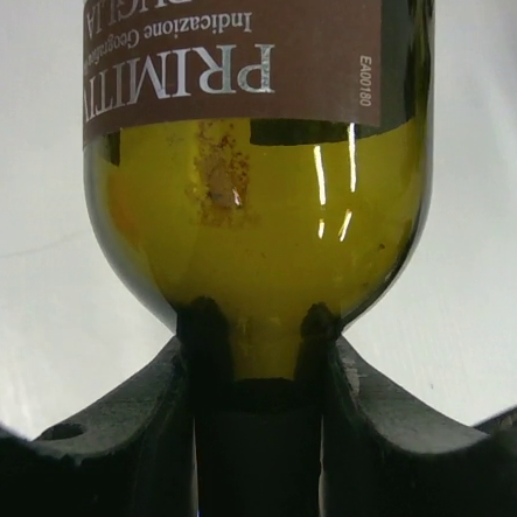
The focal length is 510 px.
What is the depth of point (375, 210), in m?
0.098
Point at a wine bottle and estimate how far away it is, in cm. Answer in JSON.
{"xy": [257, 86], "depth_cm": 8.8}
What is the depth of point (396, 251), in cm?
10.6
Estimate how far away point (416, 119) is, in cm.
10.2
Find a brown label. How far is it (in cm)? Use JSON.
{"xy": [198, 51], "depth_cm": 8.8}
